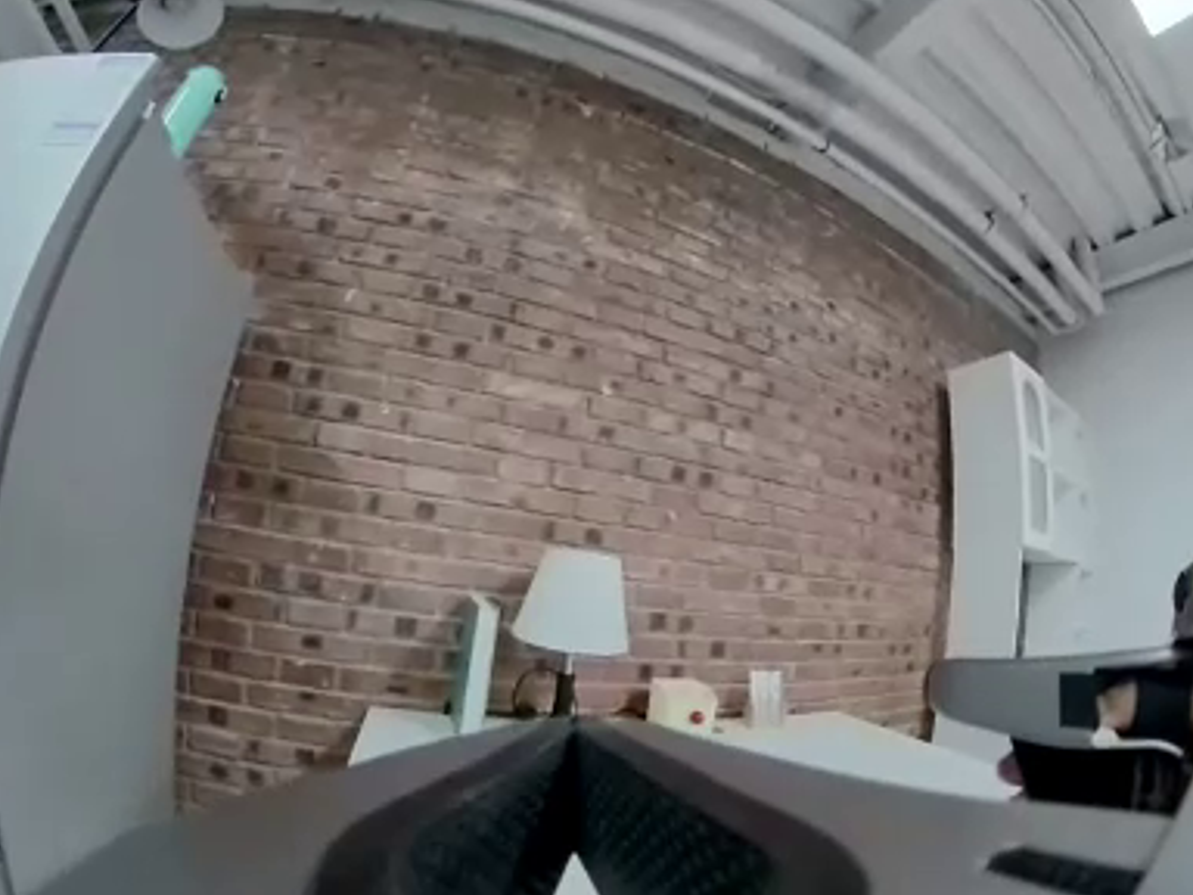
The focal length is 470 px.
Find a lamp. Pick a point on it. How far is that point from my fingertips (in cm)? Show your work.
Where the fingertips would meet: pixel (598, 708), depth ≈ 11.0 cm
Lamp: pixel (573, 610), depth ≈ 73.2 cm
Forward = object depth - fingertip depth = 73.2 - 11.0 = 62.2 cm
Right of the fingertips ≈ 0.2 cm
Down from the fingertips ≈ 13.4 cm
Distance = sqrt(forward^2 + right^2 + down^2) = sqrt(62.2^2 + 0.2^2 + 13.4^2) = 63.6 cm
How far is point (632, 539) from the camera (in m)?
0.99
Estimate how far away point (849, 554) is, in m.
1.19
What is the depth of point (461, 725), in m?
0.70
